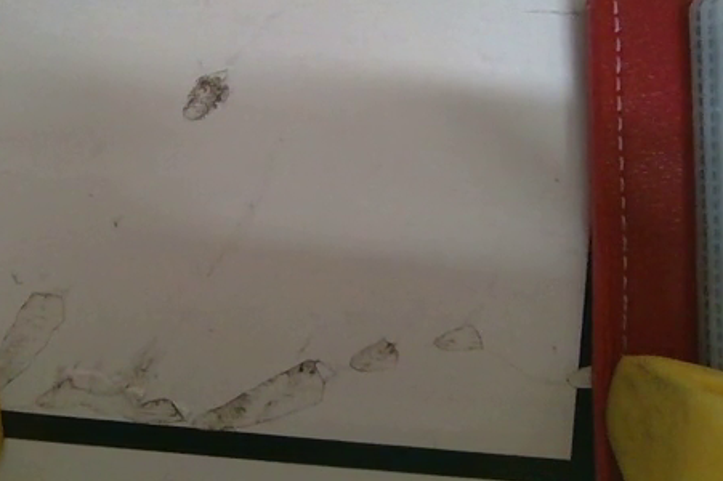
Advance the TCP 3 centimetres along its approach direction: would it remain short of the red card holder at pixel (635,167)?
No.
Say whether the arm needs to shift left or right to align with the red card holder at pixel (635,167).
Right.
